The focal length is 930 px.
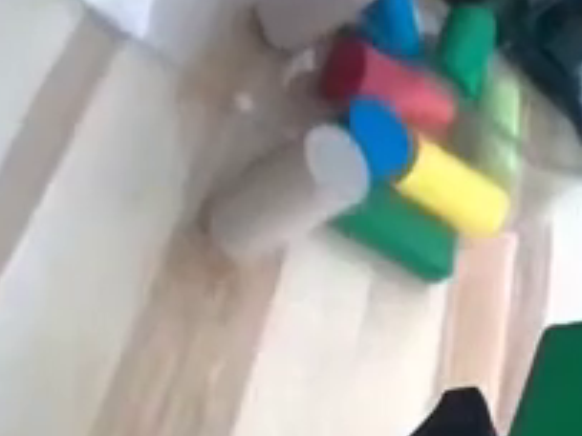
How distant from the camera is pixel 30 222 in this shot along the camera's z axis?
329 millimetres

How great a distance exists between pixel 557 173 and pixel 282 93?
8.49 inches

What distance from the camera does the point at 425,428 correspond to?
0.10 metres

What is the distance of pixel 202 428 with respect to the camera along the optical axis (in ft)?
1.10

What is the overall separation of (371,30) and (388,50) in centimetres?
1.2

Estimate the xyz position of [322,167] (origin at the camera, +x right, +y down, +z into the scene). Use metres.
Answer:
(0.013, -0.017, 0.336)

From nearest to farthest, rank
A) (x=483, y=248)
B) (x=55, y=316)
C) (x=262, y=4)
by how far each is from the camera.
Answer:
(x=55, y=316) → (x=262, y=4) → (x=483, y=248)

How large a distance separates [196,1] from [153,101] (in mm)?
61

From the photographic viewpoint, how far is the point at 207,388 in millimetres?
344

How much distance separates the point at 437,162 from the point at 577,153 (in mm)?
203

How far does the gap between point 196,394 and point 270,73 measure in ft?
0.51

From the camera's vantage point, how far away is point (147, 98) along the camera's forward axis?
380mm

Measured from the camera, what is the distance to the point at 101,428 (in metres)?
0.31

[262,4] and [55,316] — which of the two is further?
[262,4]

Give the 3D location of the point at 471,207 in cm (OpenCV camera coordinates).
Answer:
(8.6, -0.5, 43.9)

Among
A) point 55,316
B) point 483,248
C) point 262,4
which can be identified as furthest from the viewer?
point 483,248

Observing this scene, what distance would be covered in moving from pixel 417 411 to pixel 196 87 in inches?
6.38

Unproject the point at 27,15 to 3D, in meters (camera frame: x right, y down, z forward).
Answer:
(-0.086, -0.069, 0.362)

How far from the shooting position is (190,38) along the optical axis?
0.41m

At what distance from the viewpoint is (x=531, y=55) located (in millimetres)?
547

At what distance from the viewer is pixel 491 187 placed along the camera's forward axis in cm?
45.2
